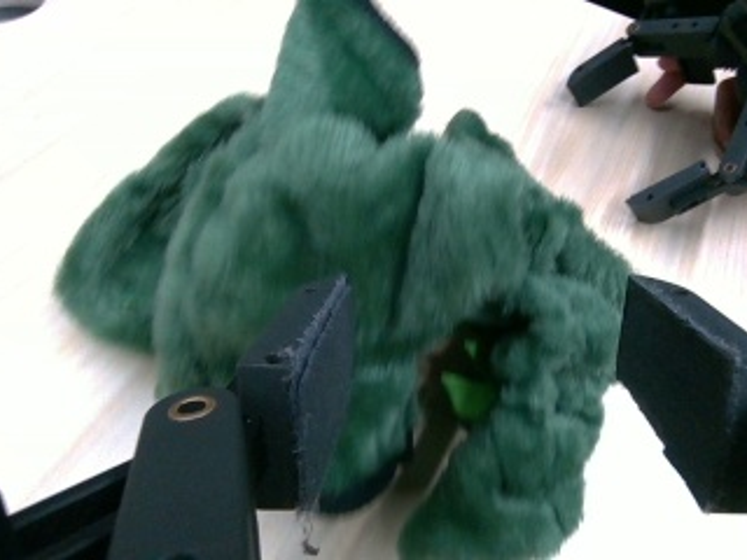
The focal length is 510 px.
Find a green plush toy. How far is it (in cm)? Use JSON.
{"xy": [297, 192], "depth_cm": 12.9}
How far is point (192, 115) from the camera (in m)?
0.26
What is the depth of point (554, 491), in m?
0.15
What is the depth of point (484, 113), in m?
0.30
